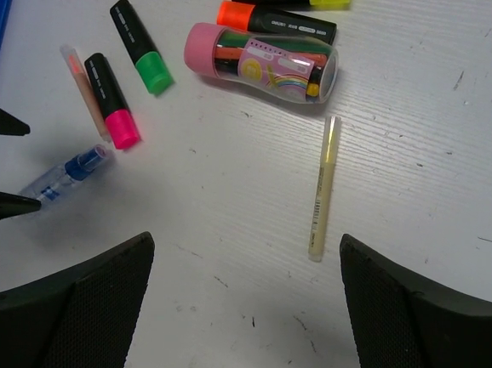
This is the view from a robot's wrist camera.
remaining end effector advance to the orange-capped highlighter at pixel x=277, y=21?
213 mm more.

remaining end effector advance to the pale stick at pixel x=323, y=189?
99 mm more.

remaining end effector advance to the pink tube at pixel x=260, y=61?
163 mm more.

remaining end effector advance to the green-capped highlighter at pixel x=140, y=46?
237 mm more.

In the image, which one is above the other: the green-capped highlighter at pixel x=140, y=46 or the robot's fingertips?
In the image, the green-capped highlighter at pixel x=140, y=46 is above the robot's fingertips.

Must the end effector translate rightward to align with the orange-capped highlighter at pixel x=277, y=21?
Yes

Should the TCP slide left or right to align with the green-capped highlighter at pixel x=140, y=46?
Left, judging by the image.

